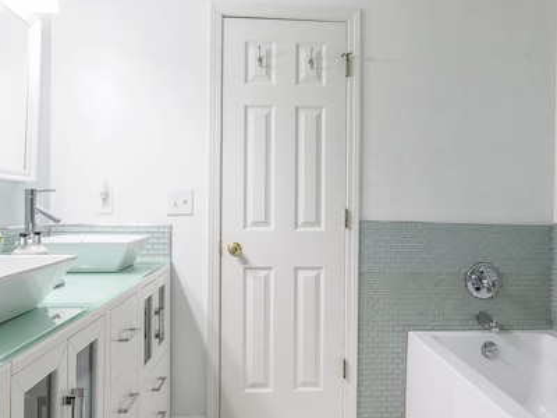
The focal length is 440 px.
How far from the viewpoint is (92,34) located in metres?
2.09

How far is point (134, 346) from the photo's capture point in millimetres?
1512

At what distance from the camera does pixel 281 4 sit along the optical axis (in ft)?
6.91

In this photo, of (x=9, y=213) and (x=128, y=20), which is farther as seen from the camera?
(x=128, y=20)

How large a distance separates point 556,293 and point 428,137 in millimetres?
1034

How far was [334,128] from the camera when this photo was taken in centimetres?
213

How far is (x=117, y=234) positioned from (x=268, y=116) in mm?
903

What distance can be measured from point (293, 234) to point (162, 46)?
3.60 feet

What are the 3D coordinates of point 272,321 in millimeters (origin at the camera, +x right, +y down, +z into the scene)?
(-27, 546, 2138)

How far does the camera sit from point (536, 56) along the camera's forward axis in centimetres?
217

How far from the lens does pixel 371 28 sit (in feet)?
6.99

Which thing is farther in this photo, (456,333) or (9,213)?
(456,333)

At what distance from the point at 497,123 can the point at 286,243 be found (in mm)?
1235

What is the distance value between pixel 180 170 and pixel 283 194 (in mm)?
506

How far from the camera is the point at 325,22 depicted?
2128 mm

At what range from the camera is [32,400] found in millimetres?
874

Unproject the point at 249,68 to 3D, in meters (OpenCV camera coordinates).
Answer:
(-0.13, -0.68, 2.12)

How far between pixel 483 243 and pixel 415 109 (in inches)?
29.8

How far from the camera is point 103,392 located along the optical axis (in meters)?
1.22

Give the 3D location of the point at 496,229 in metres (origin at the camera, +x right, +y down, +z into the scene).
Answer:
(1.11, 0.10, 2.15)

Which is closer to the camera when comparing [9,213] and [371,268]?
[9,213]
